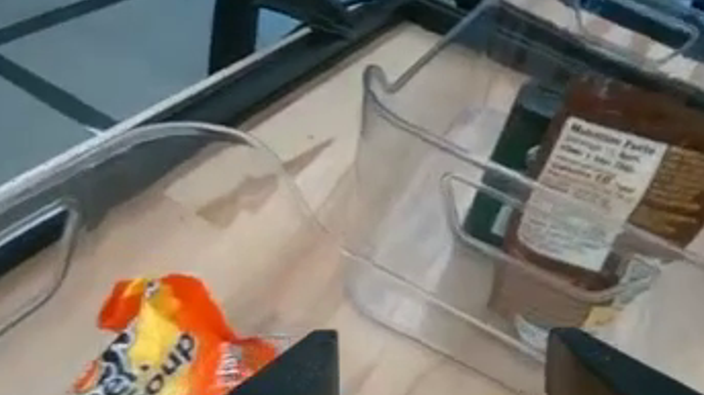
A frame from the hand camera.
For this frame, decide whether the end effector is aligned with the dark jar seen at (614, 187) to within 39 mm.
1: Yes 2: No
2
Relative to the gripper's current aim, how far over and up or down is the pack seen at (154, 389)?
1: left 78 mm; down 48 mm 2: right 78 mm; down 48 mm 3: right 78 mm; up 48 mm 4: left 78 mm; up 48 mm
1
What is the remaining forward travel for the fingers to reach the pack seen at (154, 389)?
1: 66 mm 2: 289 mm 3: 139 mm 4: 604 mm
1
